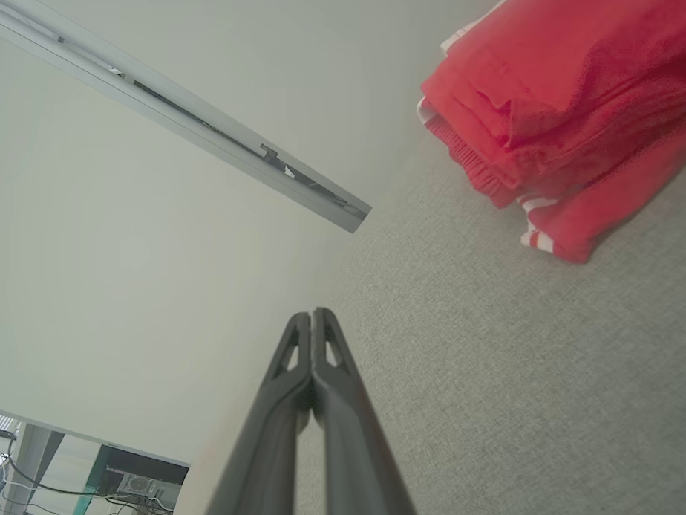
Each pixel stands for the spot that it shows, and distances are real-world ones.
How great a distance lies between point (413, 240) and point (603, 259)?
186 millimetres

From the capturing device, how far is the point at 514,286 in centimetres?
22.3

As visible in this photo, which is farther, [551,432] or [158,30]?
[158,30]

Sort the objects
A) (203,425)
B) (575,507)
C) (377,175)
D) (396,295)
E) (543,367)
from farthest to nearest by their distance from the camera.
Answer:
(203,425)
(377,175)
(396,295)
(543,367)
(575,507)

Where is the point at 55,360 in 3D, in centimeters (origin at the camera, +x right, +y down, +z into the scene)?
(-70.5, 25.4, 81.5)

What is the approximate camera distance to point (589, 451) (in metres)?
0.156

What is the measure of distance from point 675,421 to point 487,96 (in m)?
0.167

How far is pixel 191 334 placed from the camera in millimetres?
855

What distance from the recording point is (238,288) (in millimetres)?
808

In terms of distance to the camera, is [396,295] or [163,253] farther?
[163,253]

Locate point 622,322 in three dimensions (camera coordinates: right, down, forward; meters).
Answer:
(0.120, 0.028, 0.166)

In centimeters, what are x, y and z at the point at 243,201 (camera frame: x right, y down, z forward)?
(-19.8, -11.1, 70.9)

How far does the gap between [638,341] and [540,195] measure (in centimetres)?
8.3

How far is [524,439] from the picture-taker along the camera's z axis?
7.05 inches

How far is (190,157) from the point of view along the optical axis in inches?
25.81

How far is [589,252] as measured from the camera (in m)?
0.189

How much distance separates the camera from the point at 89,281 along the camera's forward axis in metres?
0.741

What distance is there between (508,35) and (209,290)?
746mm

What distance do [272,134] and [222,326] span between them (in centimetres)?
46.7

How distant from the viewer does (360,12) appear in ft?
1.878

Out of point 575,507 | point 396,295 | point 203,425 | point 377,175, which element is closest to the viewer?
point 575,507

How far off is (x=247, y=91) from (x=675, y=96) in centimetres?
59.9

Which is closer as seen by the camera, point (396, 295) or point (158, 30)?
point (396, 295)
